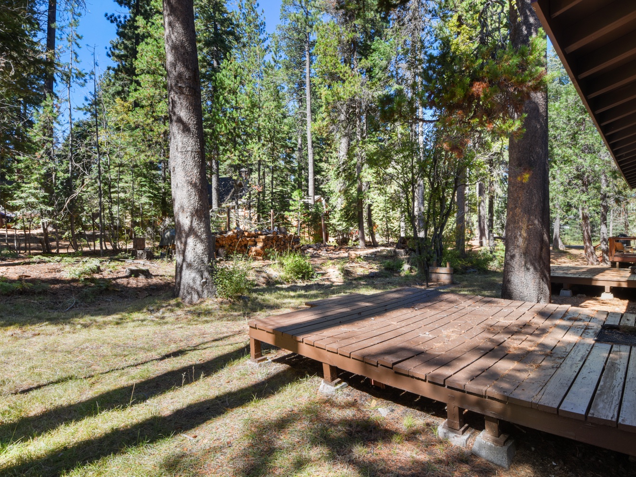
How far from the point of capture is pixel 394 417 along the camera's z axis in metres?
2.80

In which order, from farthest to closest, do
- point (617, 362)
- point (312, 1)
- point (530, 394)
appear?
point (312, 1) → point (617, 362) → point (530, 394)

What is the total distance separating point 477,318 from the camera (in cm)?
397

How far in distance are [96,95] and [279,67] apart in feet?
47.2

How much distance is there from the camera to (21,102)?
36.2 feet

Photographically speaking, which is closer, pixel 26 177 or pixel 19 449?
pixel 19 449

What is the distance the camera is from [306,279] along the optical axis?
944 centimetres

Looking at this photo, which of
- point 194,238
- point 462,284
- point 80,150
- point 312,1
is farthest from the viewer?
point 312,1

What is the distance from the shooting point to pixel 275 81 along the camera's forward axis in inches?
708

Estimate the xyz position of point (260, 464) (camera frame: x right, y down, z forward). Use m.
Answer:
(-0.35, 1.37, 2.24)

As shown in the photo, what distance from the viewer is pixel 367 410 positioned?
2.92 metres

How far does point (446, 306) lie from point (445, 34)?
10642 mm

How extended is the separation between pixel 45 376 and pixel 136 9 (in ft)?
75.9

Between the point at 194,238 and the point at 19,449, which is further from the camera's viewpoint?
the point at 194,238

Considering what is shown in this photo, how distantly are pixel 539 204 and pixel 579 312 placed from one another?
2.38 metres

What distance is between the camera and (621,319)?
12.2 ft

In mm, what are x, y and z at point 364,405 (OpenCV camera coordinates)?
(383, 1374, 3010)

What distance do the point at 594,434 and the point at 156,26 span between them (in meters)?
17.3

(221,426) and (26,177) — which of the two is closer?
(221,426)

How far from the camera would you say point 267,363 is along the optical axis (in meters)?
3.95

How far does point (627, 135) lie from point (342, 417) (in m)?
5.23

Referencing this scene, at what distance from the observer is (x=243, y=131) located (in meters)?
15.5

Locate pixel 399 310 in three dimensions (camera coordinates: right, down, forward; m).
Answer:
(1.00, 0.87, 4.42)
